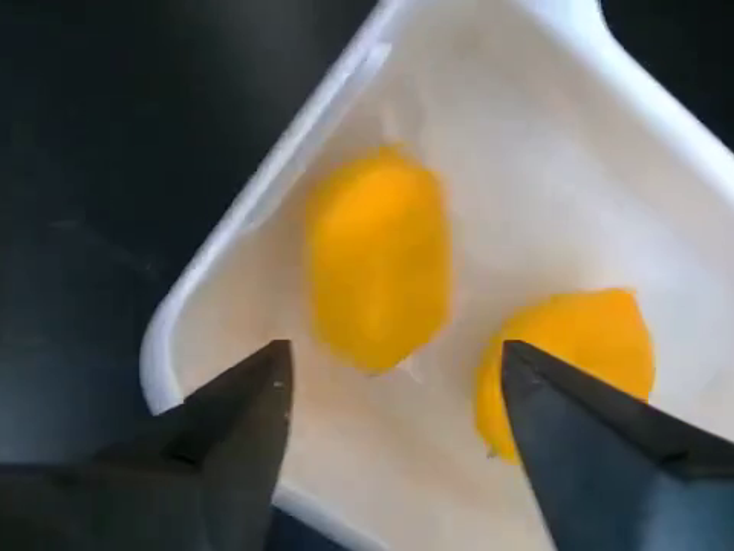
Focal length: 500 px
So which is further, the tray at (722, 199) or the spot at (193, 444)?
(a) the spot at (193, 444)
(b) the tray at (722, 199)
(b) the tray at (722, 199)

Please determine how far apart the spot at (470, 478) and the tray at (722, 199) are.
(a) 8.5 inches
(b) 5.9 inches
(b) 5.9 inches

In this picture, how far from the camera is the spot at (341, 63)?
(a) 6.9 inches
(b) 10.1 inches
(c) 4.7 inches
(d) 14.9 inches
(a) 6.9 inches

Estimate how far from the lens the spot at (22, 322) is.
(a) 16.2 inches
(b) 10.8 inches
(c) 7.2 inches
(c) 7.2 inches

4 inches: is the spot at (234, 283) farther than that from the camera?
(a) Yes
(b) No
(a) Yes

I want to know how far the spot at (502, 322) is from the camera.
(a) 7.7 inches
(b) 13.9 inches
(a) 7.7 inches

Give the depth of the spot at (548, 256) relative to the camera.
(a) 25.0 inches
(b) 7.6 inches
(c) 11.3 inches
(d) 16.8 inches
(b) 7.6 inches

